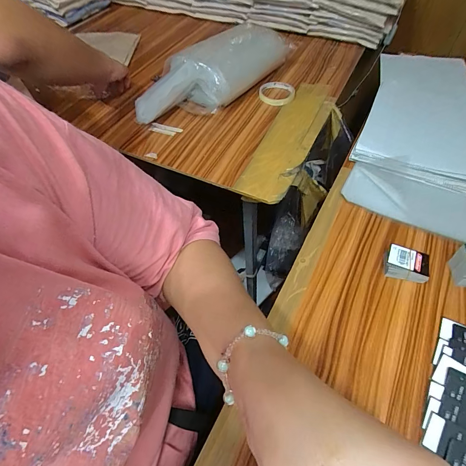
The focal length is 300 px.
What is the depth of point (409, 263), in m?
0.41
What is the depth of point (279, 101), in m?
0.69
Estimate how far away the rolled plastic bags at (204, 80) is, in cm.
68.7
